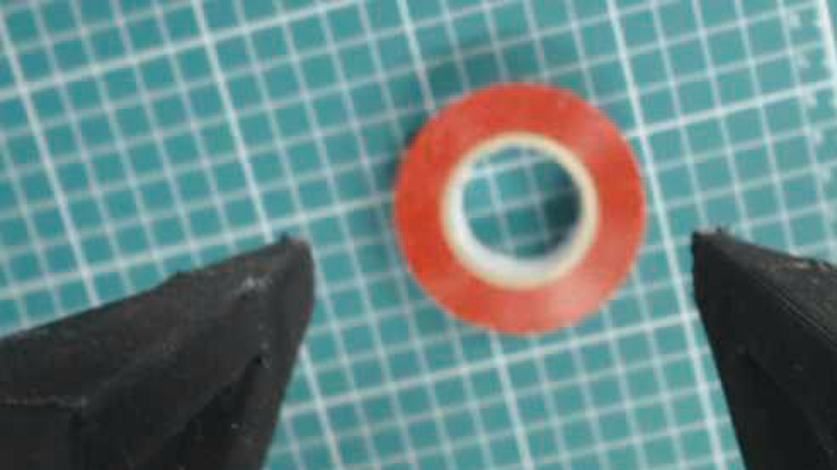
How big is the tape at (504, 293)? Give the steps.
Physical span ≈ 6.2 cm
Opposite edges: (519, 84), (519, 332)
Apparent span = 332 - 84 = 248 px
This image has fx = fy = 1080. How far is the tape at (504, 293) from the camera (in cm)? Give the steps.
Distance = focal length * physical span / apparent span = 1080 * 6.2 / 248 = 27.0 cm
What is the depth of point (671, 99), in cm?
28.1
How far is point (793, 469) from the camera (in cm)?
13.1
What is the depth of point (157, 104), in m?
0.288
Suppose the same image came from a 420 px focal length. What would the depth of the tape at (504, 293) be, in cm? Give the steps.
Distance = focal length * physical span / apparent span = 420 * 6.2 / 248 = 10.5 cm
